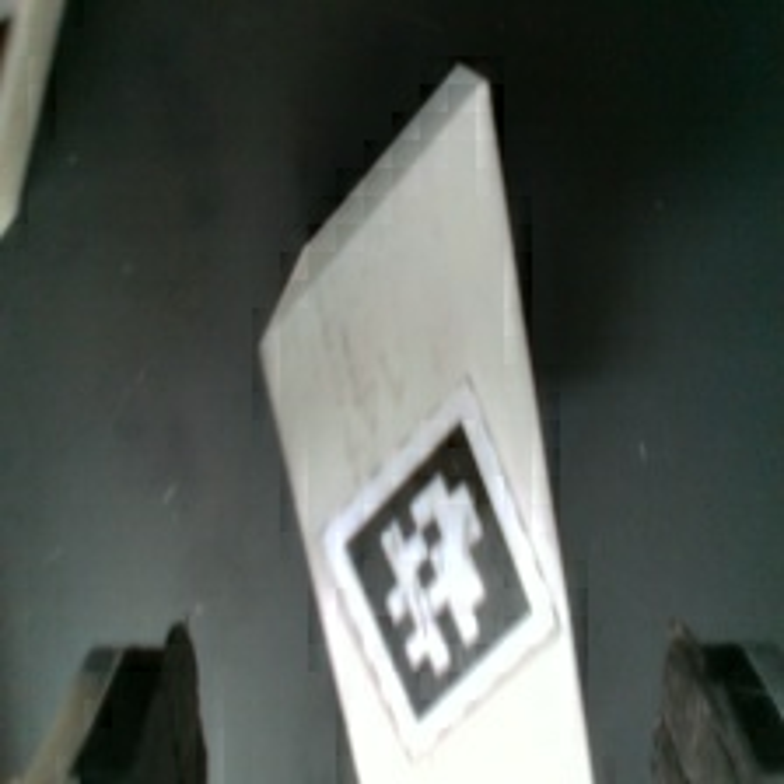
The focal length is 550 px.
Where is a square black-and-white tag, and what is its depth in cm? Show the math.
Position in the image: (435, 565)
Endpoints: (348, 605), (525, 538)
Apparent size = √((525 - 348)² + (605 - 538)²) = 189 px
Actual size ≈ 2.6 cm
Depth = focal length × actual size / apparent size = 550 × 2.6 / 189 = 7.6 cm
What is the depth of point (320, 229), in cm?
10.2
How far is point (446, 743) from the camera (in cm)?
8.4
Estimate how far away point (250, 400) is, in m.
0.11
